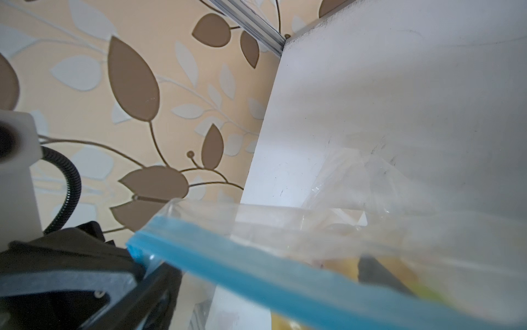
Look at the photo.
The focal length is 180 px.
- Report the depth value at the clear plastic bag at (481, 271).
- roughly 14.4 centimeters
